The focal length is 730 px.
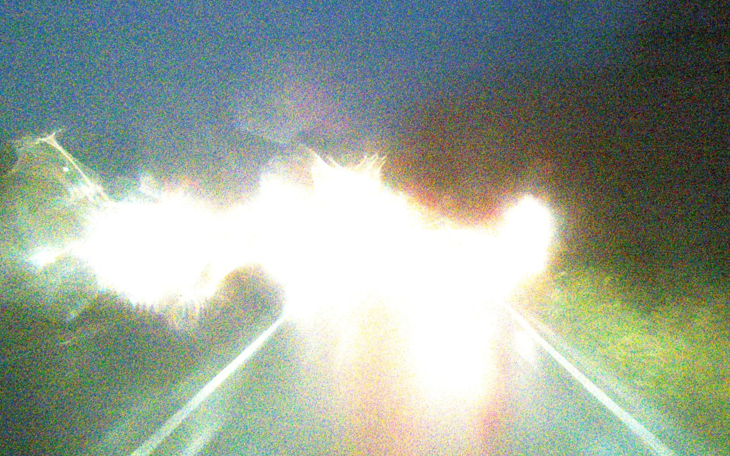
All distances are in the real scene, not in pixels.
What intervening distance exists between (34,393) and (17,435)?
1.80 metres

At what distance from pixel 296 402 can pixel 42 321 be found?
29.8 feet

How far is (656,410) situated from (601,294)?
1064cm

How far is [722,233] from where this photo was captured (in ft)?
55.8

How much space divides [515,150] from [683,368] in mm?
24708

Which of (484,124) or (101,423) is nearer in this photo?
(101,423)

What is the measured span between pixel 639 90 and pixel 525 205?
24.6 feet

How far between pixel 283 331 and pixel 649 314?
6.25 metres

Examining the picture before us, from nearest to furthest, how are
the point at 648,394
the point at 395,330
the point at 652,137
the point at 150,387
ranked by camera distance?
the point at 648,394, the point at 150,387, the point at 395,330, the point at 652,137

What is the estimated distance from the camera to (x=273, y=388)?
25.6ft

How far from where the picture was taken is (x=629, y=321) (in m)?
12.1

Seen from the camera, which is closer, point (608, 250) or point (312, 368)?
point (312, 368)

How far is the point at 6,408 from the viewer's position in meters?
7.16

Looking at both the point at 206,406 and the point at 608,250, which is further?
the point at 608,250

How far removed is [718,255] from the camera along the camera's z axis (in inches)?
642

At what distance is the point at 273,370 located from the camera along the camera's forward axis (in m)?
8.88

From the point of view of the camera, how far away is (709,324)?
10382 millimetres

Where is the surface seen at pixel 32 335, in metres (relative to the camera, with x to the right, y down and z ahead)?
(-5.38, 1.66, 12.12)

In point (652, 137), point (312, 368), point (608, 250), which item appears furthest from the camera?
point (608, 250)

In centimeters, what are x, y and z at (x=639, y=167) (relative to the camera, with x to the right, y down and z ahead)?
(1000, -212, 2630)

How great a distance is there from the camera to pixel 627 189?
30.7m

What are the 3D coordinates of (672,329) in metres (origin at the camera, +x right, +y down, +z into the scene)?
(4.67, 1.46, 10.91)

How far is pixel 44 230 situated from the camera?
1431 inches
